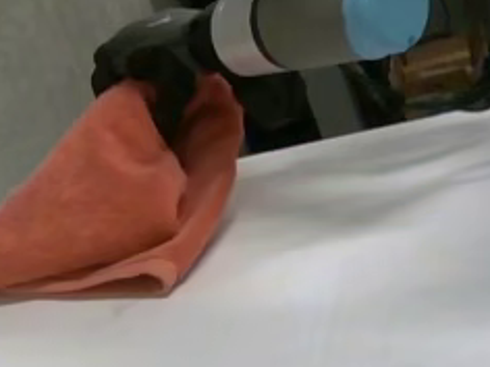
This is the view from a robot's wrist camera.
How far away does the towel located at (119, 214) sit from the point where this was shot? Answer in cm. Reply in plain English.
In camera coordinates, the towel located at (119, 214) has a depth of 58.1 centimetres.
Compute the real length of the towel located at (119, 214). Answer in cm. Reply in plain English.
End to end, the towel located at (119, 214) spans about 21.3 centimetres.
